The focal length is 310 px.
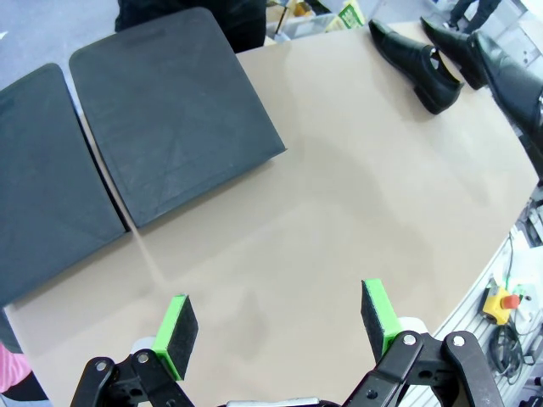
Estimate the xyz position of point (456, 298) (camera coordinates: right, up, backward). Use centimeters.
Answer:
(33.0, -16.3, -47.2)

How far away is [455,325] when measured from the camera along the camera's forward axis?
24.05 inches

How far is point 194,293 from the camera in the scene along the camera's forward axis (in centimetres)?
37.8

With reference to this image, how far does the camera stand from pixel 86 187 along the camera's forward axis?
1.007ft

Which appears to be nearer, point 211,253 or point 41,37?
point 211,253

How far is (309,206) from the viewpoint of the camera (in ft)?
1.489

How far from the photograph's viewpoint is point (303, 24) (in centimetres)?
168.9

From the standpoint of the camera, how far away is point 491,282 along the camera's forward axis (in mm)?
665

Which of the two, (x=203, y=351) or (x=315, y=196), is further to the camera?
(x=315, y=196)

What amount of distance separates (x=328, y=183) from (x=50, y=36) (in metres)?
2.092

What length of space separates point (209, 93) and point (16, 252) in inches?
12.31

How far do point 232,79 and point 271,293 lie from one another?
11.47 inches

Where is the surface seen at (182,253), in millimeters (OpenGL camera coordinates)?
(-118, -60, -389)

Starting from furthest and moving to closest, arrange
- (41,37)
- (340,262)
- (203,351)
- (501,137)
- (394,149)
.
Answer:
(41,37)
(501,137)
(394,149)
(340,262)
(203,351)

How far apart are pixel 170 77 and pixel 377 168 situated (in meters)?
0.361

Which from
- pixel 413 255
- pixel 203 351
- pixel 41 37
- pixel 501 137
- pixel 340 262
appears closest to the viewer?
pixel 203 351

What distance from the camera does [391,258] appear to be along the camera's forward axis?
18.21 inches

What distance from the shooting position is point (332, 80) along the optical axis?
54.5cm

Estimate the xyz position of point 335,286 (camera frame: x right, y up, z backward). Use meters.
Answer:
(0.089, -0.112, -0.427)

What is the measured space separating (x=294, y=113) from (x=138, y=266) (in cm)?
34.1

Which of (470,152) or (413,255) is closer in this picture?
(413,255)

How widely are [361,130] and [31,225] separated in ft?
1.723

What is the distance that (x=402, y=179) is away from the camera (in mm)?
515
